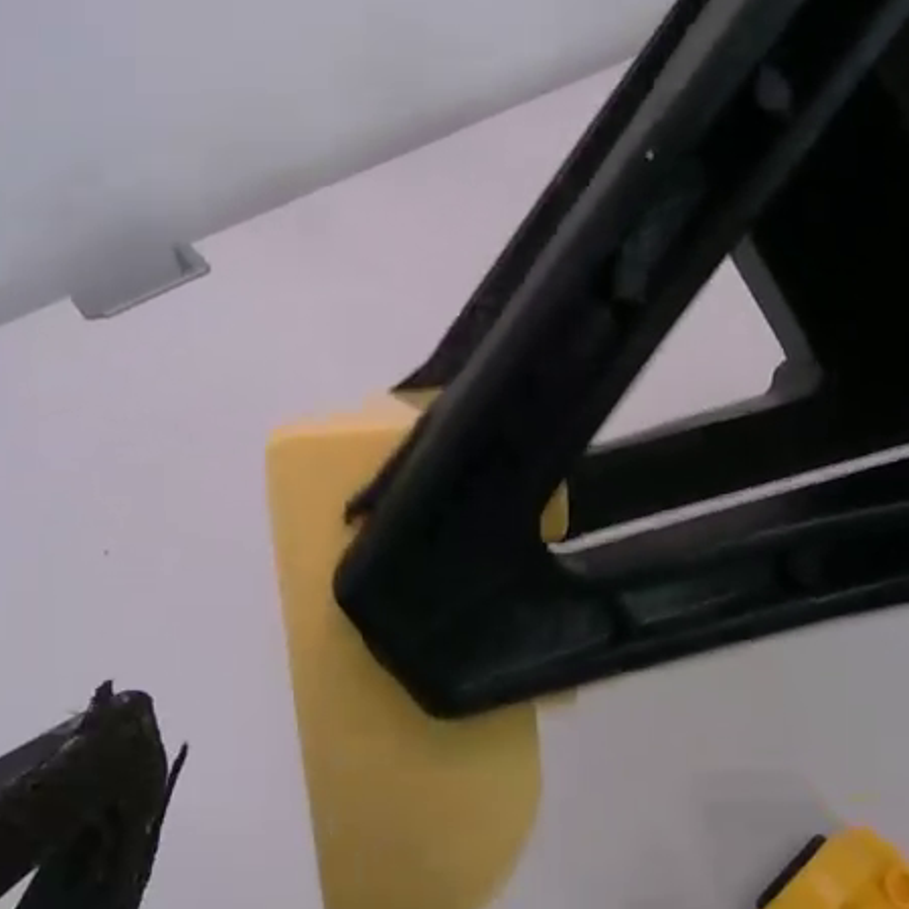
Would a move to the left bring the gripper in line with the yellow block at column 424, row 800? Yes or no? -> yes
